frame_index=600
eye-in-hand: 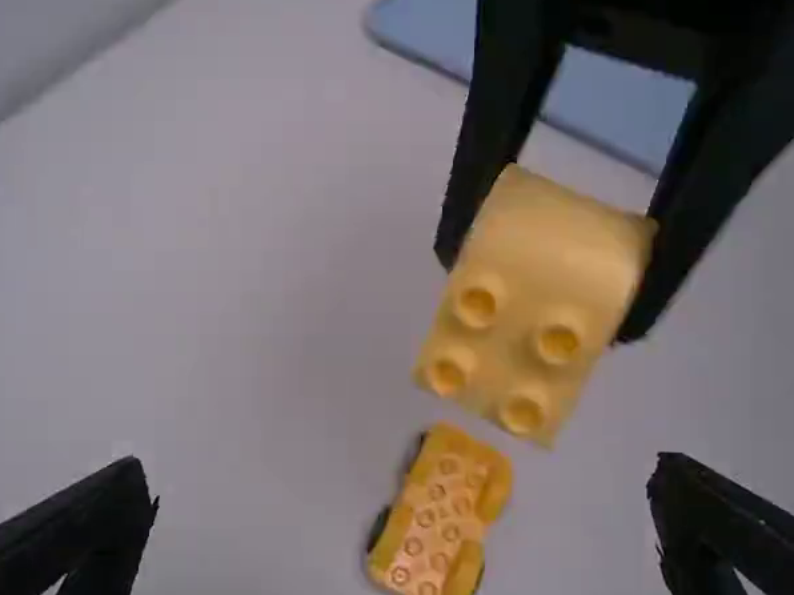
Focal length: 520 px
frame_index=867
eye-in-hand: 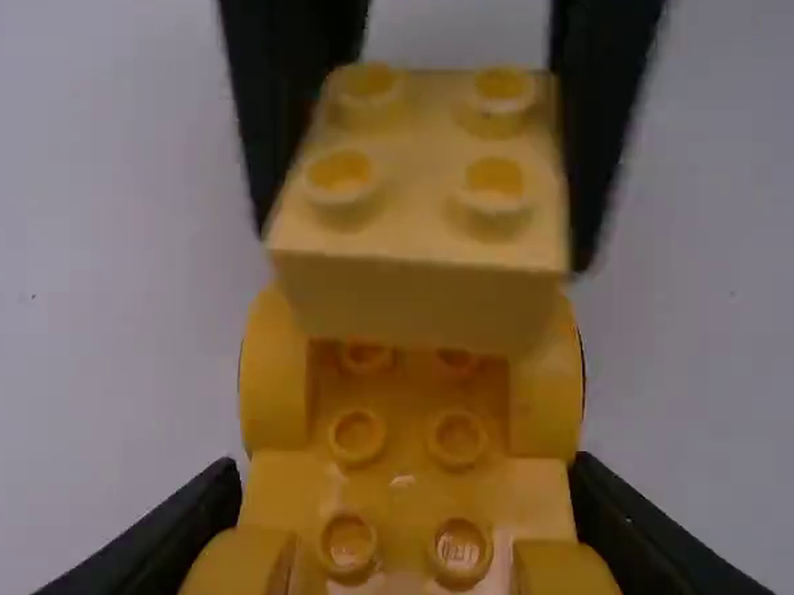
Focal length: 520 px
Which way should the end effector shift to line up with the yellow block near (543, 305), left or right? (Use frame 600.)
Right
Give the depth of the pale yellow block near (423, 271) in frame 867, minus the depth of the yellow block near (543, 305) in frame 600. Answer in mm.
-33 millimeters
